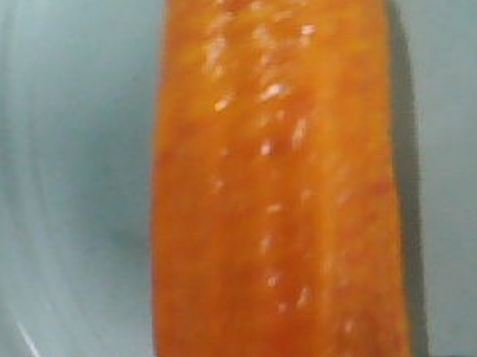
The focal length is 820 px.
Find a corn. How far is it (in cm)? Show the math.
Pixel: (282, 334)
Endpoints: (152, 236), (397, 216)
Span in pixels = √((397 − 152)² + (236 − 216)²) = 246 px
Real span ≈ 3.9 cm
Distance from the camera = focal length × real span ÷ span in pixels = 820 × 3.9 ÷ 246 = 13.0 cm
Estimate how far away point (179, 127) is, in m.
0.129
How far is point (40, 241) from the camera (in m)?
0.184
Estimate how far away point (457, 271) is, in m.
0.152
